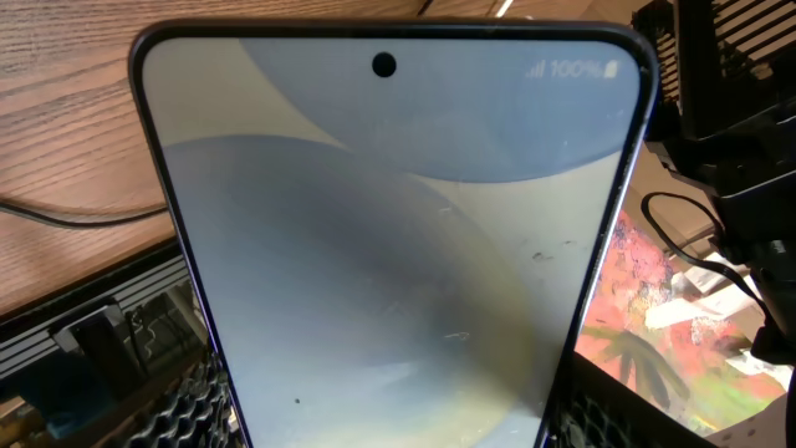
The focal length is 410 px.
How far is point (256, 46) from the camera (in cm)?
6.0
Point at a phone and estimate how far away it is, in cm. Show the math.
Pixel: (393, 157)
Endpoints: (178, 233), (609, 235)
Size in pixels = √((609 − 178)² + (235 − 233)²) = 431 px
Physical size ≈ 7.8 cm
Depth = focal length × physical size ÷ size in pixels = 410 × 7.8 ÷ 431 = 7.4 cm
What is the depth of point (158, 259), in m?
0.34
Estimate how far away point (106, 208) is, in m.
0.27
